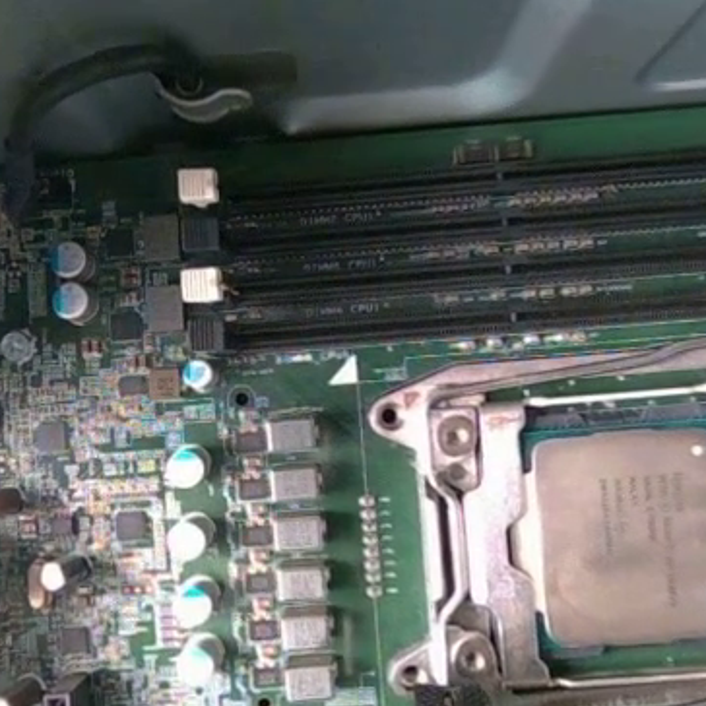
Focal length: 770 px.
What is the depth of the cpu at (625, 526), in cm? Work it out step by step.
Physical span ≈ 4.4 cm
Edges: (621, 431), (630, 644)
Apparent span = √((630 − 621)² + (644 − 431)²) = 213 px
Distance = focal length × physical span / apparent span = 770 × 4.4 / 213 = 15.9 cm
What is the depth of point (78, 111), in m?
0.153
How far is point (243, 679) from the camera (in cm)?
16.6
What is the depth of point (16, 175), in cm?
14.8
